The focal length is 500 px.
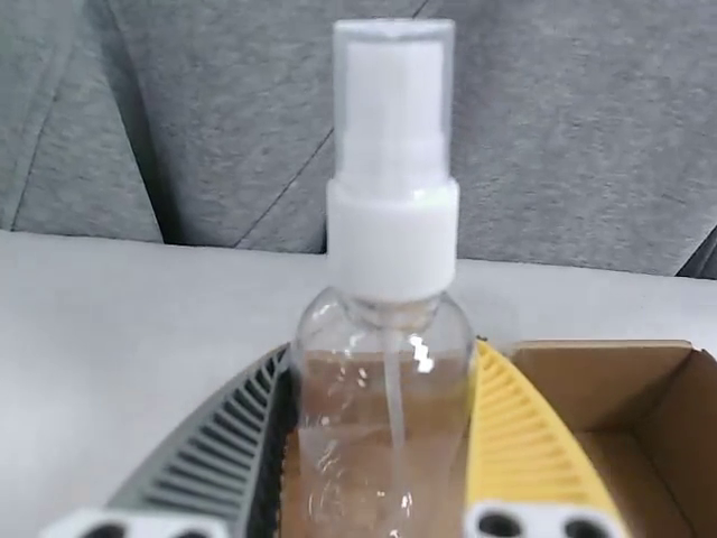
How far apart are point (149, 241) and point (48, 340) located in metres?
0.079

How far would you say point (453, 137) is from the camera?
0.238 meters

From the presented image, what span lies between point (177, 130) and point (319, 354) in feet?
0.614

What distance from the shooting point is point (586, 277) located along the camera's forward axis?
1.010 ft

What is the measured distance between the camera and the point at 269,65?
220mm

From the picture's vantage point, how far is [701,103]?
23.2cm

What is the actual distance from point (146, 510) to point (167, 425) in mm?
129

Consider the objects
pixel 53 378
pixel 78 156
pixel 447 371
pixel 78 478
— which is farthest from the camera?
pixel 78 156

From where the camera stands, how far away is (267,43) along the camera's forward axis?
214 mm

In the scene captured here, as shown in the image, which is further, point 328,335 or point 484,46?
point 484,46

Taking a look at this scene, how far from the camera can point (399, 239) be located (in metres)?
0.095

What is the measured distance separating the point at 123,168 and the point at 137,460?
5.65 inches

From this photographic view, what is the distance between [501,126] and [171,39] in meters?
0.152

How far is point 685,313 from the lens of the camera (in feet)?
0.983

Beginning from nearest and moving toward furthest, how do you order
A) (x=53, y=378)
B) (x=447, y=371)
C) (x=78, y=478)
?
(x=447, y=371) → (x=78, y=478) → (x=53, y=378)

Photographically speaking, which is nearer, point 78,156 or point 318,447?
point 318,447

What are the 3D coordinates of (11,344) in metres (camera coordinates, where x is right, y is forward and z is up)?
(-0.149, 0.217, -0.032)

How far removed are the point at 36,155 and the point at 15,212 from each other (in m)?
0.039

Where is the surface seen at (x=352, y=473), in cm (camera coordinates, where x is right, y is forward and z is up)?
(-0.2, 11.3, -4.5)

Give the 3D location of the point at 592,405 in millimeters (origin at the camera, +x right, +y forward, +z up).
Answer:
(95, 208, -55)

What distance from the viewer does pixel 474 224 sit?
0.274 meters

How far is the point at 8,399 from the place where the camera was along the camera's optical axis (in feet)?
0.641

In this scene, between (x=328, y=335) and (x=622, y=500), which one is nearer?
(x=328, y=335)
